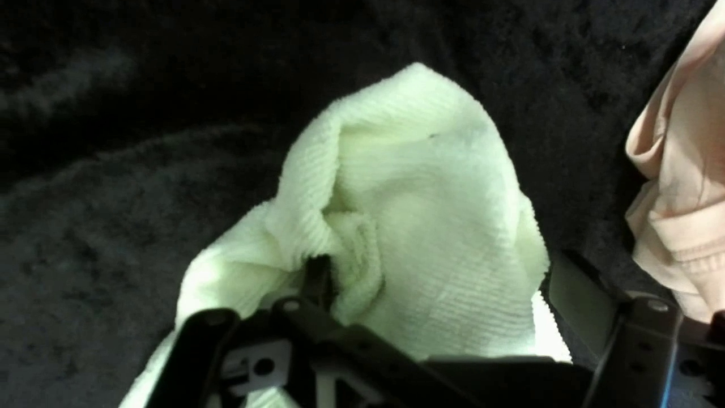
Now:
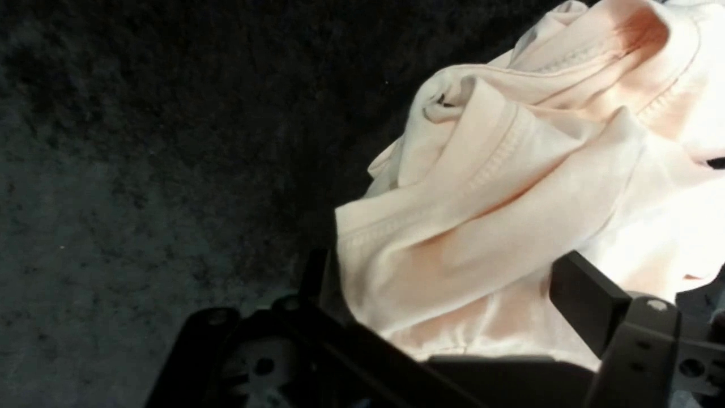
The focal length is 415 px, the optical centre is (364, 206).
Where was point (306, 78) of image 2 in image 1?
[537, 76]
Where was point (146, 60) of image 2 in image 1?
hidden
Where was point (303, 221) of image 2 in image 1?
[559, 231]
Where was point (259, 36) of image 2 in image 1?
[478, 44]
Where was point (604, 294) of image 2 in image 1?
on the gripper
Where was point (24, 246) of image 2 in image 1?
hidden
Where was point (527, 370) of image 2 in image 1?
on the gripper
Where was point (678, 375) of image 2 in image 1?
on the gripper
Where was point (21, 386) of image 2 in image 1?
out of view
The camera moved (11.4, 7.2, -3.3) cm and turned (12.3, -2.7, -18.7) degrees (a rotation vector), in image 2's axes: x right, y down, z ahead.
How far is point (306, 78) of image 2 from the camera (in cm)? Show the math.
Match in image 1: (537, 76)
Lens distortion: small
With the camera's turn undone = (537, 76) rotated by (-12.3, 2.7, 18.7) degrees = (573, 230)
Parallax in x = 573 - 306 = 267 px
Pixels from centre = 573 - 364 = 209 px
Depth = (focal length * move right - pixels from centre * move ahead) / parallax = (415 * 11.4 - 209 * (-3.3)) / 267 = (4731 - (-689.7)) / 267 = 5420.7 / 267 = 20.3 cm
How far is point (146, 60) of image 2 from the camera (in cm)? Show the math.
Match in image 1: hidden, so can't triangulate
Depth by eye: about 19.5 cm
